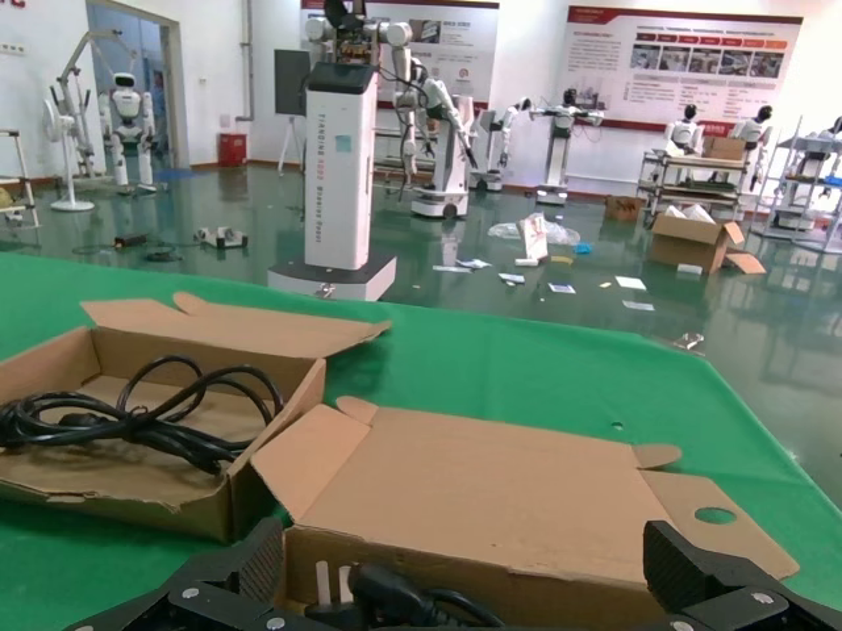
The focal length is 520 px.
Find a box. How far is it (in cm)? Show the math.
Pixel: (519, 518)
Endpoints: (275, 494), (779, 548)
Size in pixels = sqrt((779 - 275)^2 + (548 - 494)^2) = 507 px
True size ≈ 30.6 cm
Distance = focal length * true size / size in pixels = 520 * 30.6 / 507 = 31.4 cm
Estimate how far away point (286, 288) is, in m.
2.50
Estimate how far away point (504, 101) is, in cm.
643.7
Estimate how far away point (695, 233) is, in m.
4.39
